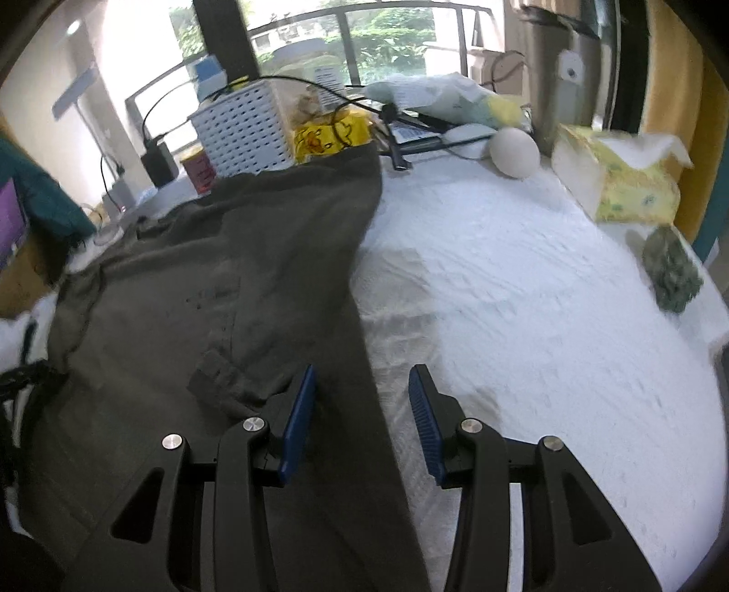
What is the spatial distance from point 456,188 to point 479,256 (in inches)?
3.06

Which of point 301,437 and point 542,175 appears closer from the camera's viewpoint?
point 301,437

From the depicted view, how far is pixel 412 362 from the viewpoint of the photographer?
0.424 ft

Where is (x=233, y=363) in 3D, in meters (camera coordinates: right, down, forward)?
(-0.073, 0.035, 0.143)

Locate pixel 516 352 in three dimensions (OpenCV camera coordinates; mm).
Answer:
(75, 25, 120)

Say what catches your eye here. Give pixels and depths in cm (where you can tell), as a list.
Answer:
- white perforated box (246, 128): 23.9 cm
- white cloth (524, 296): 13.6 cm
- tissue pack (624, 178)
- yellow packet (331, 135): 25.0 cm
- white ball (515, 150): 18.1 cm

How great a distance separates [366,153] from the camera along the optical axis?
0.220m

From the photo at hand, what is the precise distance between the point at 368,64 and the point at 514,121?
5.806 feet

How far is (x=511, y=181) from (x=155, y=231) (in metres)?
0.387

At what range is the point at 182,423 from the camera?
127 millimetres

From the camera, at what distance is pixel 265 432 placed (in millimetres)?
75

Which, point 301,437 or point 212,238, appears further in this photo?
point 212,238

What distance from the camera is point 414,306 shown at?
0.147 meters

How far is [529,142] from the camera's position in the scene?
0.174 m

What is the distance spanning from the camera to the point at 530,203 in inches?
7.10

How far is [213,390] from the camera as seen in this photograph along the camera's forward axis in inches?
5.23

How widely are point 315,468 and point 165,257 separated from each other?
0.249 meters

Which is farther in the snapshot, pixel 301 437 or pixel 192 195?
pixel 192 195
